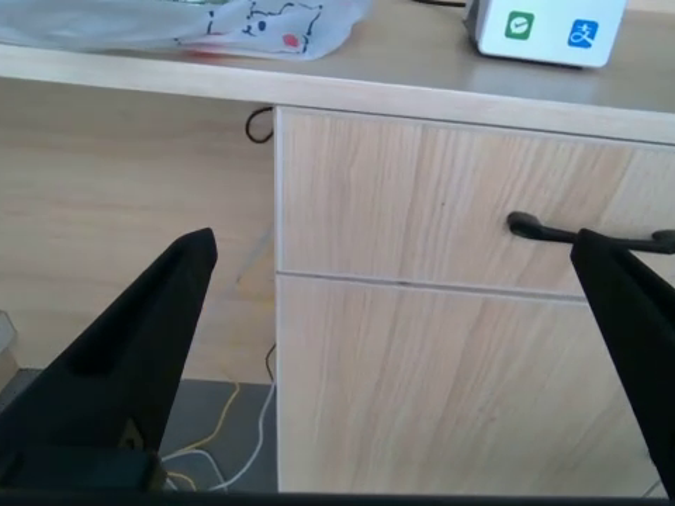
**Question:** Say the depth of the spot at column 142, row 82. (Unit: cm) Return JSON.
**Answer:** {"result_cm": 27.0}

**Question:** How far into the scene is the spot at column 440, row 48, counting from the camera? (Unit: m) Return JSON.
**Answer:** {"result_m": 0.337}

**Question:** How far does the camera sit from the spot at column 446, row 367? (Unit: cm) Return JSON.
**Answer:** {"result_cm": 42.7}

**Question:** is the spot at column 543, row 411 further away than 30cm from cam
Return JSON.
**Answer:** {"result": true}

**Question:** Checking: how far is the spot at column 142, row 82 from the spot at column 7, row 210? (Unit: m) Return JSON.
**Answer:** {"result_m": 0.825}

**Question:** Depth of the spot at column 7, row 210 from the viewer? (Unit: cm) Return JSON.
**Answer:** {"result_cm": 90.8}

